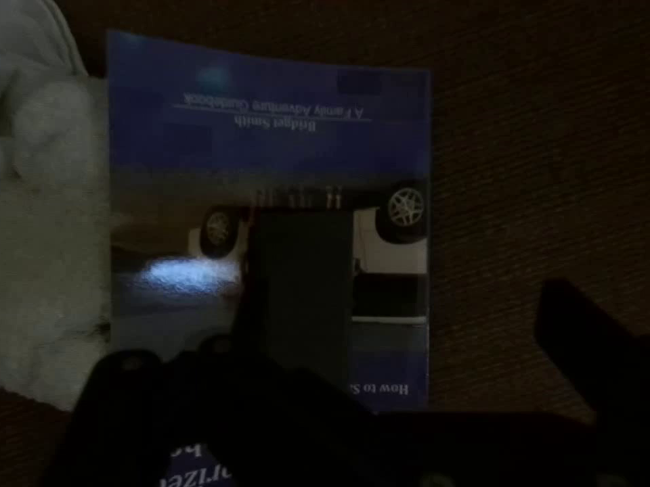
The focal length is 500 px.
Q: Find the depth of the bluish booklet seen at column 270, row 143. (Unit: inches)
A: In this image, the depth of the bluish booklet seen at column 270, row 143 is roughly 9.1 in.
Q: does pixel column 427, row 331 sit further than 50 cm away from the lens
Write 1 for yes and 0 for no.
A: 0
